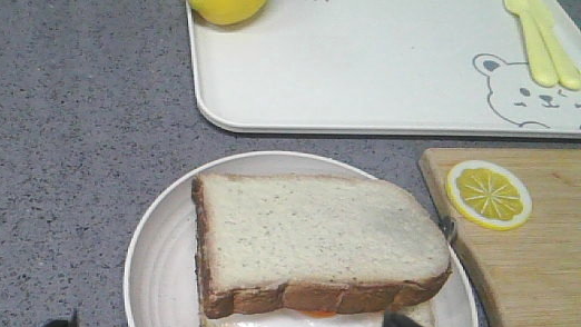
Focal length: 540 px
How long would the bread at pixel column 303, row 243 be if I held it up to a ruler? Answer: 14.3 cm
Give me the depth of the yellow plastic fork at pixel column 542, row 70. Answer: 49.3 cm
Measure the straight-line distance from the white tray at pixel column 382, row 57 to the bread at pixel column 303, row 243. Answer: 26.4 cm
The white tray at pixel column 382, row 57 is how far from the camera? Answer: 48.7 cm
